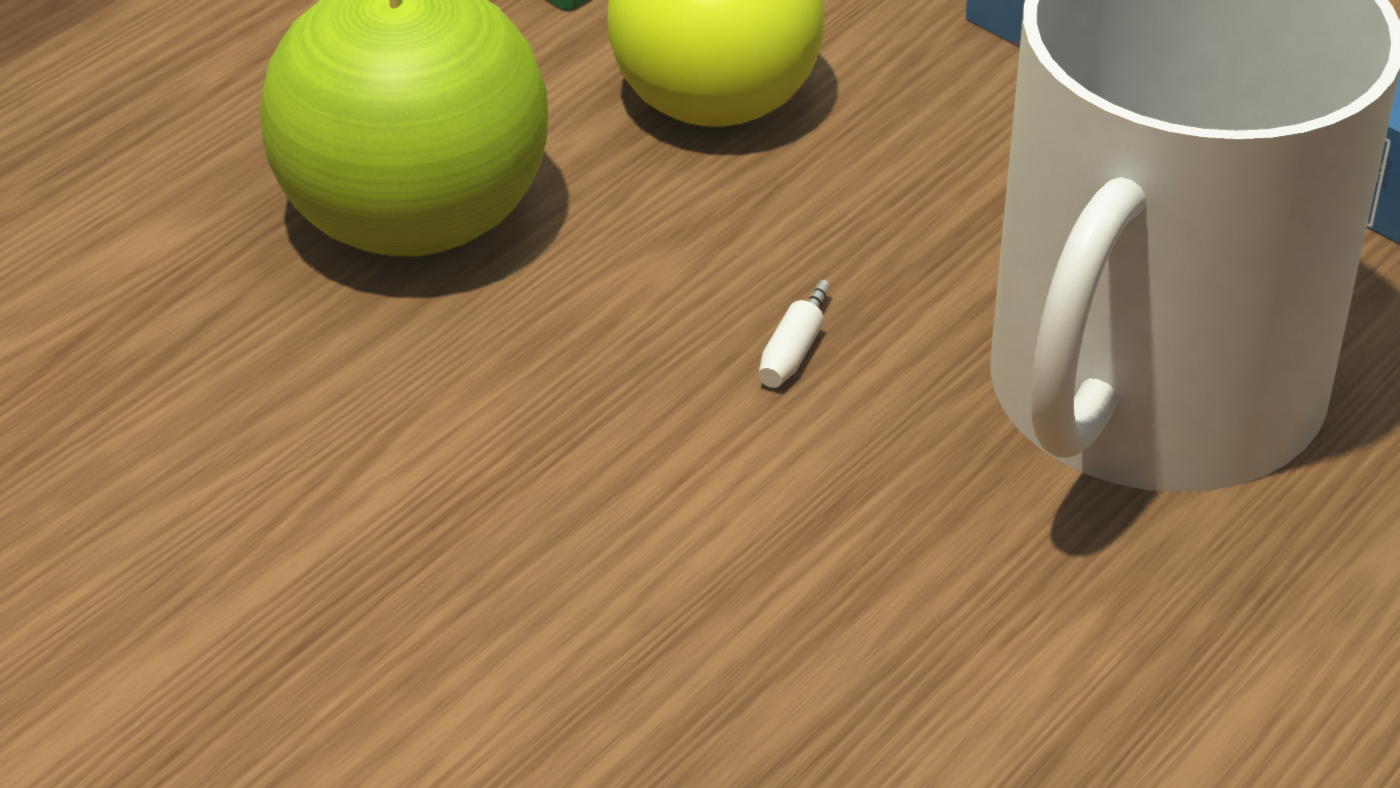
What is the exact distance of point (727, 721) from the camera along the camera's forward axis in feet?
2.00

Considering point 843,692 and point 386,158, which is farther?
point 386,158

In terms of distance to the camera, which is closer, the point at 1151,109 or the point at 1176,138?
the point at 1176,138

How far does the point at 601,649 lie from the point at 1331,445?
0.20m

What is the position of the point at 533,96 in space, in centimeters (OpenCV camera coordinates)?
(-4.4, -7.9, 70.5)

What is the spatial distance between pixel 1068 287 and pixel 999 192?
163 millimetres

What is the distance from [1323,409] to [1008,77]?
0.17m

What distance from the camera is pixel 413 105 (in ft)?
2.24

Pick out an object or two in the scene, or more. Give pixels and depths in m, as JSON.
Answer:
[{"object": "mug", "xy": [1186, 229], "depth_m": 0.607}]

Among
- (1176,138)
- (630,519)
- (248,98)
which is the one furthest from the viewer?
(248,98)

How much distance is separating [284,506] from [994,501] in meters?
0.18

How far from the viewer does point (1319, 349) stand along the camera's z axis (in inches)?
25.53

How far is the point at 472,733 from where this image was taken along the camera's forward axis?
60.6 cm

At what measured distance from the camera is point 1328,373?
66.3 centimetres

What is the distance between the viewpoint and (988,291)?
0.72 m

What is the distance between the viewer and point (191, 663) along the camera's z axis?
0.62m

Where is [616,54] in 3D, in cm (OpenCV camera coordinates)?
(-2.4, -9.6, 75.8)

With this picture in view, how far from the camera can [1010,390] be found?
2.223 ft
